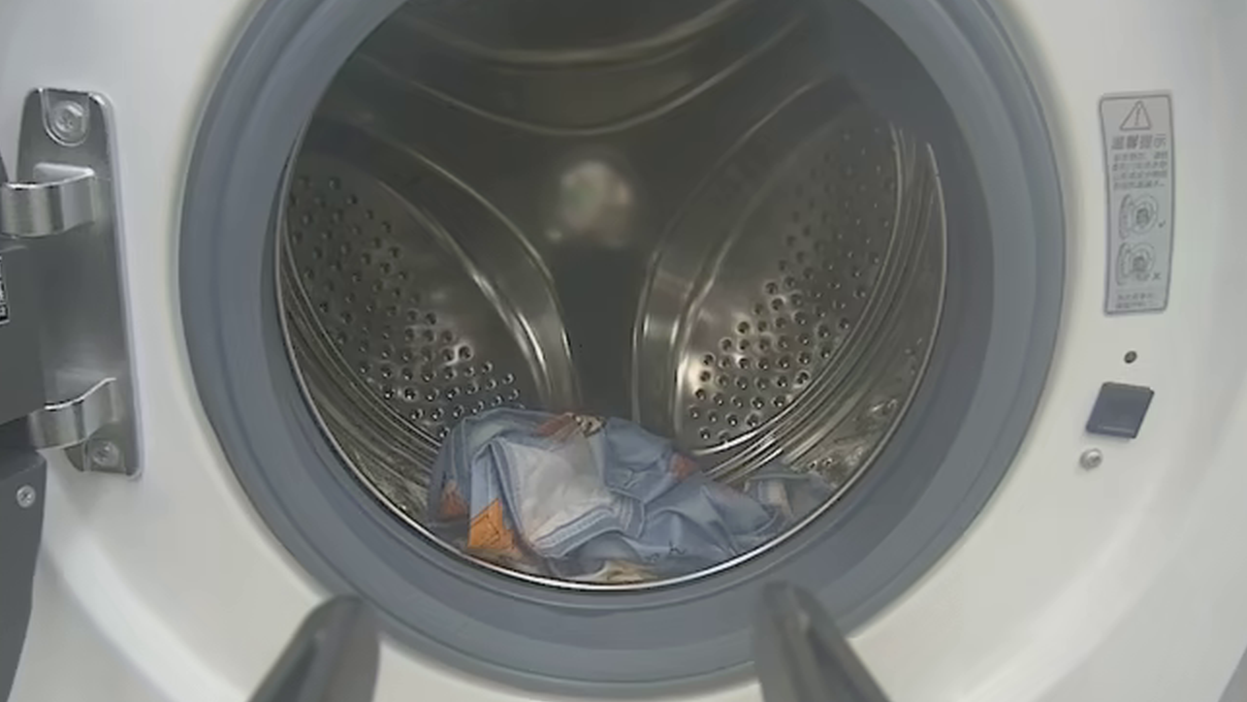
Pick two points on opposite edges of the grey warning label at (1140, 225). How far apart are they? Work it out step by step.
Physical size ≈ 8.0 cm
Endpoints: (1136, 96), (1143, 313)
Size in the image = √((1143 - 1136)² + (313 - 96)²) = 217 px
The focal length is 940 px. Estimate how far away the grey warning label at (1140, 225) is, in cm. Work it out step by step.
Depth = focal length × physical size / size in the image = 940 × 8.0 / 217 = 34.7 cm
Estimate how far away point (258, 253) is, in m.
0.326
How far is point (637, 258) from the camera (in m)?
0.652
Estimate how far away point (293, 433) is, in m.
0.369
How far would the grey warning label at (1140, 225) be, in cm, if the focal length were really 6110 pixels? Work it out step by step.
Depth = focal length × physical size / size in the image = 6110 × 8.0 / 217 = 225.3 cm
